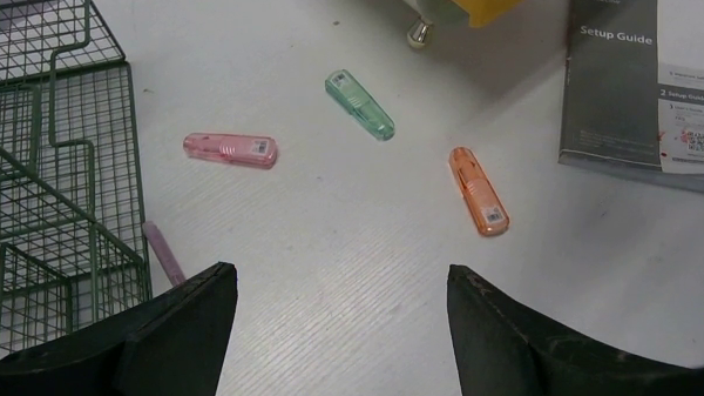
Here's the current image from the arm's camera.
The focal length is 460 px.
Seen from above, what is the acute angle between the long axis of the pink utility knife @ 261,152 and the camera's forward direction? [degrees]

80

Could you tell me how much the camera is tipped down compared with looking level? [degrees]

64

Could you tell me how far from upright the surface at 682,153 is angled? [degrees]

82

